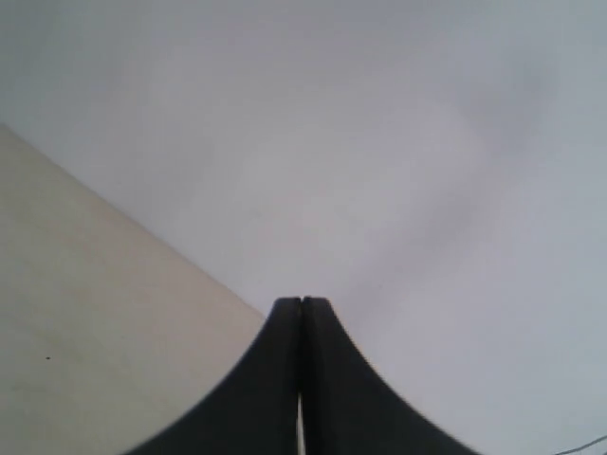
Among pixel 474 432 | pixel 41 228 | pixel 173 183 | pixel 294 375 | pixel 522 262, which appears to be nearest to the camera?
pixel 294 375

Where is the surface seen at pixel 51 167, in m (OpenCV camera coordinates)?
(-0.332, -0.052, 0.627)

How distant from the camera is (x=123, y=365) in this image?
17.40 inches

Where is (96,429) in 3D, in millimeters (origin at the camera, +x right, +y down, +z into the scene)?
(-159, 174, 367)

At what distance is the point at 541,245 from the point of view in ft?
2.35

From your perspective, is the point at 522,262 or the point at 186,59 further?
the point at 522,262

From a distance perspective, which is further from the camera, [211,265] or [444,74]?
[211,265]

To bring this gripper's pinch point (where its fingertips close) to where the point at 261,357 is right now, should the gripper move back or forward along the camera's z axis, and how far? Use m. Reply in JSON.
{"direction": "back", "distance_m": 0.034}

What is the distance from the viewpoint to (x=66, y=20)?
565 mm

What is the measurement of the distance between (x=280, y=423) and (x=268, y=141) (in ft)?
1.91

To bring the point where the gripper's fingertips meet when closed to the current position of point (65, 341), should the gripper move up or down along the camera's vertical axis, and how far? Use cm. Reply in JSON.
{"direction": "down", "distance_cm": 8.7}

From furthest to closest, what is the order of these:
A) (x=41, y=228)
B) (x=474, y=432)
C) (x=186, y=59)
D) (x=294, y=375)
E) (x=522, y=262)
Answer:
(x=474, y=432) → (x=522, y=262) → (x=186, y=59) → (x=41, y=228) → (x=294, y=375)

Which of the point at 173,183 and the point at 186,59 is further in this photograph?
the point at 173,183

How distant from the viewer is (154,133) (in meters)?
0.62

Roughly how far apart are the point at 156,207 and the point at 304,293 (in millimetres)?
261

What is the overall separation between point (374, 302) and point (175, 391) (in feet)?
1.21

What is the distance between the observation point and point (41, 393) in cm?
35.7

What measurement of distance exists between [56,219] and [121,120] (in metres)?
0.15

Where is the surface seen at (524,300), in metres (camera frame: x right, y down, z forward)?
(0.358, 0.150, 0.757)

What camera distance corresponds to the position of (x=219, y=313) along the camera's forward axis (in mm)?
649

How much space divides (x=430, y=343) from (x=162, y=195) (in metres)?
0.49

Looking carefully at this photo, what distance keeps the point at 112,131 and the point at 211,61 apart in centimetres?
16.3

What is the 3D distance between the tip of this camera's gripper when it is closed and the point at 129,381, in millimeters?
373

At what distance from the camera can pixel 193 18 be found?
57.0cm

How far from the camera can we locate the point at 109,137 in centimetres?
62.3

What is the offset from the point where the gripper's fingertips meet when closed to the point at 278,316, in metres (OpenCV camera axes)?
(-0.007, -0.008, -0.016)

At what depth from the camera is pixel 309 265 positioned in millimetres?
714
